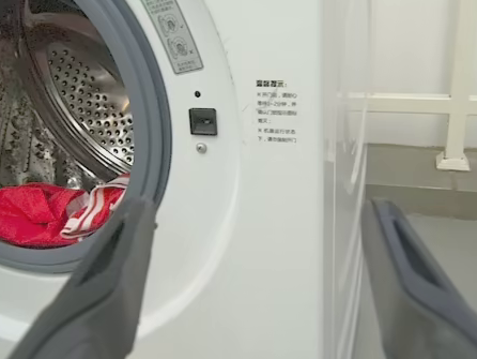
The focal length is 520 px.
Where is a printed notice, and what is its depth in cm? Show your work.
Position in the image: (277, 98)
Edge pixels: (277, 79), (277, 144)
Span in pixels = 144 − 79 = 65 px
True span ≈ 4.7 cm
Depth = focal length × true span / span in pixels = 520 × 4.7 / 65 = 37.6 cm
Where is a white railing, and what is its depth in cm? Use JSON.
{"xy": [458, 105], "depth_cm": 126.2}
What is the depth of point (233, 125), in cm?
41.3
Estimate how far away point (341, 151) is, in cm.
47.7
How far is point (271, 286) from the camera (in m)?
0.441
